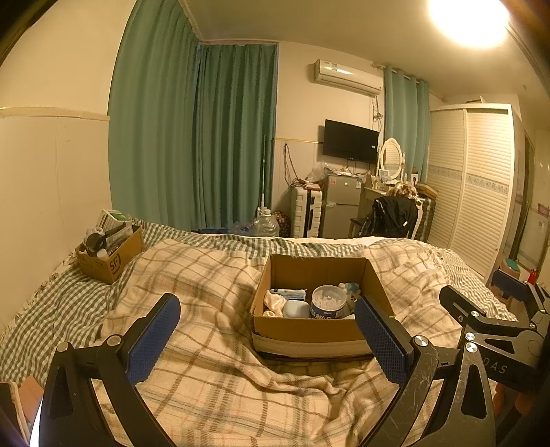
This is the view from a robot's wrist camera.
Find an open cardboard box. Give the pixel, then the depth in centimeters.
(309, 332), 27.3 cm

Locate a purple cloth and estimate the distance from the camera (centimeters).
not in frame

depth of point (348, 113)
214.9 cm

